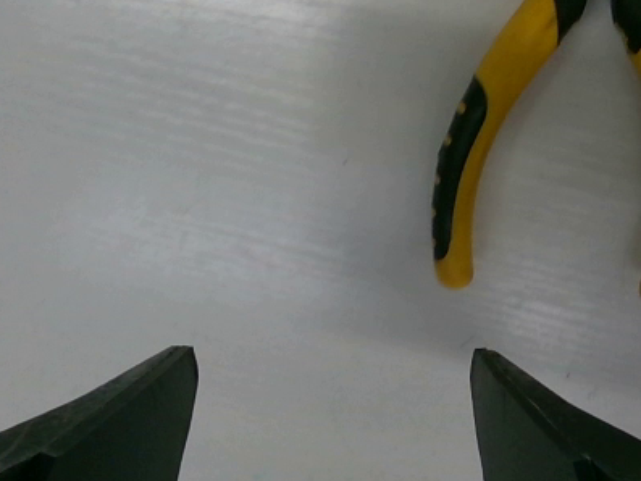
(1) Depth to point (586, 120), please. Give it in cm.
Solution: Approximately 17 cm
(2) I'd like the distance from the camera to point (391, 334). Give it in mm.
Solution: Approximately 215 mm
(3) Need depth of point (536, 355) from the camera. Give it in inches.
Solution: Approximately 8 in
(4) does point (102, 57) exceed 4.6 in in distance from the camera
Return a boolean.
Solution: True
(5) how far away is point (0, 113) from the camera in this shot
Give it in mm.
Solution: Approximately 211 mm
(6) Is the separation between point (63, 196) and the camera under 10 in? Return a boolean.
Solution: True
